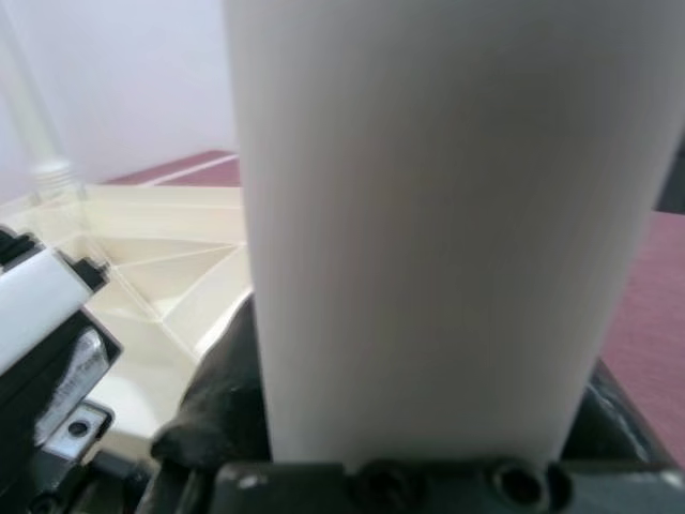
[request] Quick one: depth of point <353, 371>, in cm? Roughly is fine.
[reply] Relative to the camera, point <353, 371> sits at a depth of 6 cm.
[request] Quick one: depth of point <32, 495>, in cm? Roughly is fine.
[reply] Relative to the camera, point <32, 495> sits at a depth of 10 cm.
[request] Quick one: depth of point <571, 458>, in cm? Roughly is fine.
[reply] Relative to the camera, point <571, 458> sits at a depth of 7 cm.
